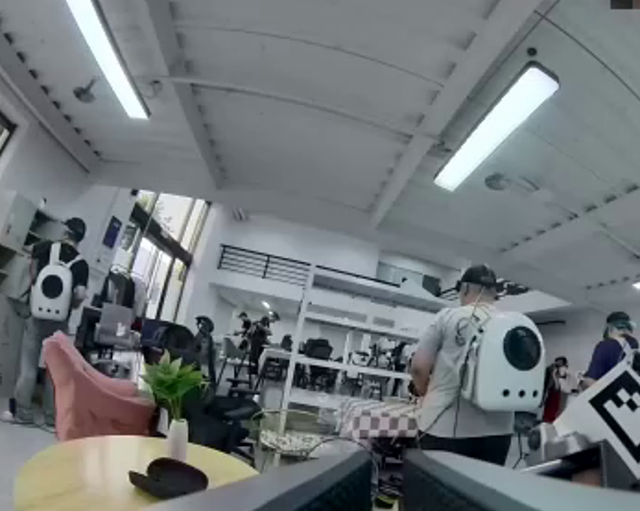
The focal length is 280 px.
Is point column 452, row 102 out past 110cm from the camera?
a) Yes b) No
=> a)
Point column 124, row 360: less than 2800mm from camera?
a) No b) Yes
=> a)
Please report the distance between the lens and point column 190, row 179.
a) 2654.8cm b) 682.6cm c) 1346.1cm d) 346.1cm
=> d)
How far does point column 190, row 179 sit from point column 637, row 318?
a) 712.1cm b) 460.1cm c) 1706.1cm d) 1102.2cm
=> a)
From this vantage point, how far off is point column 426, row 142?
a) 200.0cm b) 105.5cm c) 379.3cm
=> a)
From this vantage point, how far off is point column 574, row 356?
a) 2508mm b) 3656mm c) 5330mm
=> b)
